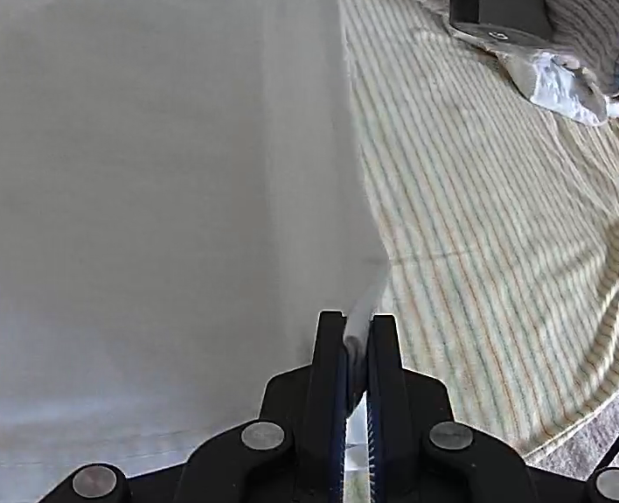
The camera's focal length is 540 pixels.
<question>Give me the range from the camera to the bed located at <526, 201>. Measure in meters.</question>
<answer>Close to 0.314 meters.</answer>
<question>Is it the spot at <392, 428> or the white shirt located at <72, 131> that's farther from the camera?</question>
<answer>The white shirt located at <72, 131> is the farther one.</answer>
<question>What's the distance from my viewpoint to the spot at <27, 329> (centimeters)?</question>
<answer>Looks like 14.1 centimeters.</answer>
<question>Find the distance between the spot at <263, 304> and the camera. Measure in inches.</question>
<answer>About 7.3 inches from the camera.</answer>
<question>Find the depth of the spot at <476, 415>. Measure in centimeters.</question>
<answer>About 20.6 centimeters from the camera.</answer>
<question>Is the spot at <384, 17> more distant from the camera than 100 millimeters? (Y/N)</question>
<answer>Y.</answer>
